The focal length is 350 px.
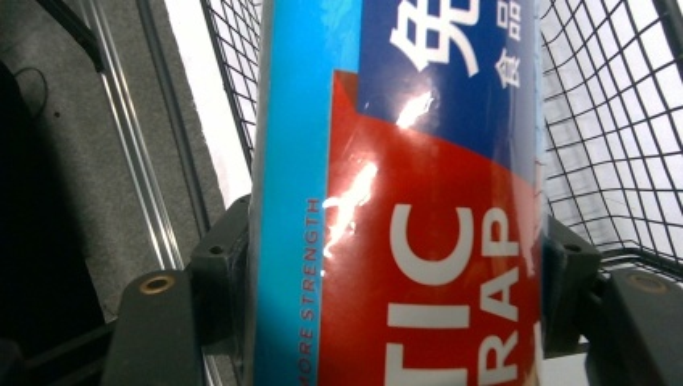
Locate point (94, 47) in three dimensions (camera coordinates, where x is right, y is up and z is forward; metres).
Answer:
(-0.738, 0.436, 1.033)

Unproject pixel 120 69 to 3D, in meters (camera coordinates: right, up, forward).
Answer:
(-0.654, 0.364, 1.023)

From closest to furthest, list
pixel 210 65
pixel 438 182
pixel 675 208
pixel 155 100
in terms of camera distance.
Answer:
pixel 438 182, pixel 675 208, pixel 210 65, pixel 155 100

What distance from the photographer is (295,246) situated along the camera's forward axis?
0.203 feet

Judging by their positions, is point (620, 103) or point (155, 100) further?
point (155, 100)

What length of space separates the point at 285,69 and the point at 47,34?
147.7cm

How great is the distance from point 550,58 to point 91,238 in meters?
1.256

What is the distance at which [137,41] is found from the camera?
100.3 centimetres

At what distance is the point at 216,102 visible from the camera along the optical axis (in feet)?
0.770

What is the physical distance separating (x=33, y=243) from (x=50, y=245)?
4.7 centimetres

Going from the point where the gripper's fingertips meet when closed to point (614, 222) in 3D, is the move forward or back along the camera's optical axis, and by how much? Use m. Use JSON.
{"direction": "forward", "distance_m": 0.061}

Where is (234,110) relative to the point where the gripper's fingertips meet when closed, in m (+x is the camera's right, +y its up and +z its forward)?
(-0.056, 0.043, 0.038)

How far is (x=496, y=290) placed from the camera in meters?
0.062

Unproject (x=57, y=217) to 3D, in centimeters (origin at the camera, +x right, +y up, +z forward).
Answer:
(-83.5, -7.2, 101.7)

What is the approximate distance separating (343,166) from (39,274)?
1.160 meters

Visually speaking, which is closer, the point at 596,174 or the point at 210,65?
the point at 596,174

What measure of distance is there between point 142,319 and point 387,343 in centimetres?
4.3

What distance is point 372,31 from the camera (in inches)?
2.34

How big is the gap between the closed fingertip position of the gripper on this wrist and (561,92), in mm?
139

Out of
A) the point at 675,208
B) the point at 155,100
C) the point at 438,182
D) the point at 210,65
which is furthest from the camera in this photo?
the point at 155,100

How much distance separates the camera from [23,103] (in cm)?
111.4

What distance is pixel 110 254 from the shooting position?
103.7 cm

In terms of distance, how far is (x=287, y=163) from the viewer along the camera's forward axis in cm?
6.3

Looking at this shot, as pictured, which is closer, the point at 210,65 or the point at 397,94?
the point at 397,94

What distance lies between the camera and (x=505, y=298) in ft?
0.207

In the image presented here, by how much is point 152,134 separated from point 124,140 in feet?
0.337

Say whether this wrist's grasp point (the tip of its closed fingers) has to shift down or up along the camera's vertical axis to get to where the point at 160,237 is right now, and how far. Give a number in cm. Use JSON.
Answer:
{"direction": "down", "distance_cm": 11.7}
